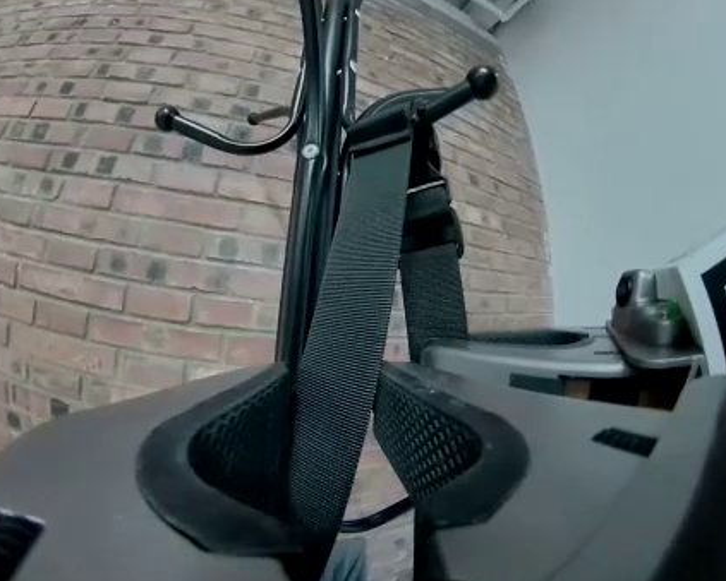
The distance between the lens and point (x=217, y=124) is 39 centimetres.
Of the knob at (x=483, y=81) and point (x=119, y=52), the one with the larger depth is point (x=119, y=52).
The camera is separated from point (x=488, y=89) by 12 centimetres.
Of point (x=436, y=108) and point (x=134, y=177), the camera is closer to point (x=436, y=108).
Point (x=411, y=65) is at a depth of 62 centimetres.
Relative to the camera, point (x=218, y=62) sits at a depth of 38 centimetres.
